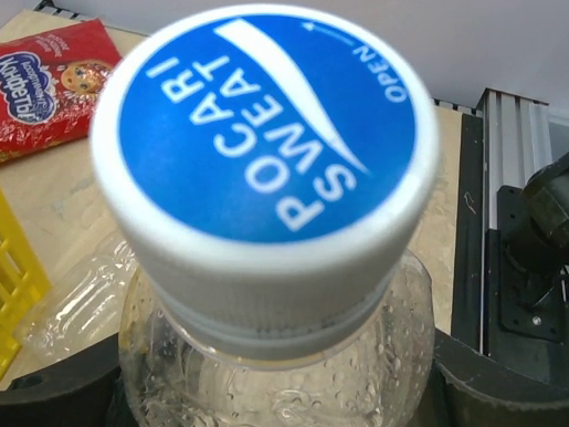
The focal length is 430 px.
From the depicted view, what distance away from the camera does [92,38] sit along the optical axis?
24.27 inches

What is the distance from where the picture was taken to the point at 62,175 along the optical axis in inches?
20.78

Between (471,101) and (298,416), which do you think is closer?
(298,416)

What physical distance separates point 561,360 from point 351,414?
45.2 centimetres

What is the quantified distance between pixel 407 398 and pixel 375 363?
12 millimetres

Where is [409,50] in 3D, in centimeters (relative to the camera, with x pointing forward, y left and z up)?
(63.2, -18.6, 24.2)

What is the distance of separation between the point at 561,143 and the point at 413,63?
0.810 ft

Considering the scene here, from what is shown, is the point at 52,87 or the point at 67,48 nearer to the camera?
the point at 52,87

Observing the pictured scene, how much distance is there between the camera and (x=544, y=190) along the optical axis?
1.268ft

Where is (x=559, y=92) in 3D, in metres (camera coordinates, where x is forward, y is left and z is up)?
(0.612, -0.409, 0.180)

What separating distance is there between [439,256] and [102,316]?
0.36 m

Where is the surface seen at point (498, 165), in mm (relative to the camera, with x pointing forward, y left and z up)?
(567, -292, 66)

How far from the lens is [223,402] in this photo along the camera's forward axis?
0.230 ft

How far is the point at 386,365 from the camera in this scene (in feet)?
0.22

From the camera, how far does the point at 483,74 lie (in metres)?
0.63

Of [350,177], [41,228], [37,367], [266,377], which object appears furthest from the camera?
[41,228]

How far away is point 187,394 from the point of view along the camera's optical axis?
7.3cm

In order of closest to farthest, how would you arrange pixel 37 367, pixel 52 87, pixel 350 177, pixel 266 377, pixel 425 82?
pixel 350 177, pixel 266 377, pixel 37 367, pixel 52 87, pixel 425 82

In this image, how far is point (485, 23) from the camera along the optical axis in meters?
0.57

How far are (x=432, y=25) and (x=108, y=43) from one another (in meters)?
0.45

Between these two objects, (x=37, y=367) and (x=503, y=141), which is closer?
(x=37, y=367)

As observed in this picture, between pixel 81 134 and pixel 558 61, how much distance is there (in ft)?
2.12

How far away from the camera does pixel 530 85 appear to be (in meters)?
0.62
